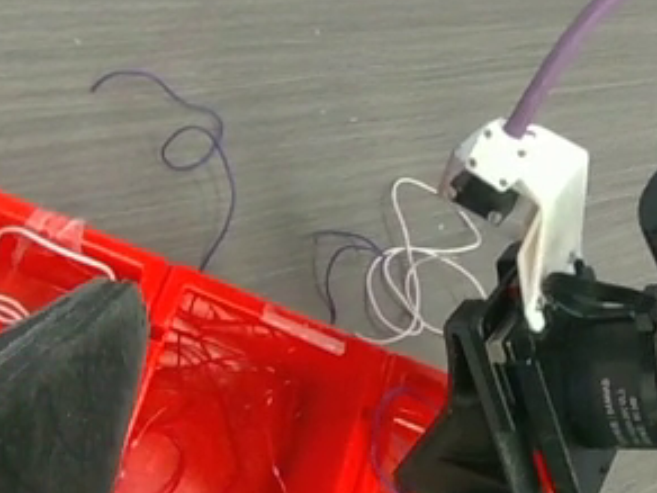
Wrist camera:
<question>Where along the depth axis is the point at (410,214), counting from the camera? Reply in plain English.</question>
<answer>It's 22.7 inches away.</answer>
<question>Say the depth of the point at (381,124). Reply in plain English.</question>
<answer>Looks like 23.0 inches.</answer>
<question>How far does the camera sit from the point at (379,473)? Reply in plain English.</question>
<answer>Around 17.1 inches.</answer>
<question>Tell me the distance between the point at (381,124) and the point at (57,338). Reply in plain English.</question>
<answer>Roughly 18.9 inches.</answer>
<question>Which is nearer to us in this shot, the point at (248,383) or the point at (57,338)? Reply in plain English.</question>
<answer>Pretty sure it's the point at (57,338).</answer>
<question>The point at (410,214) from the point at (203,97), distance? Reply in plain English.</question>
<answer>It comes to 5.9 inches.</answer>
<question>What's the range from the camera to the point at (354,136)? Reply in plain English.</question>
<answer>The camera is 22.6 inches from the point at (354,136).</answer>
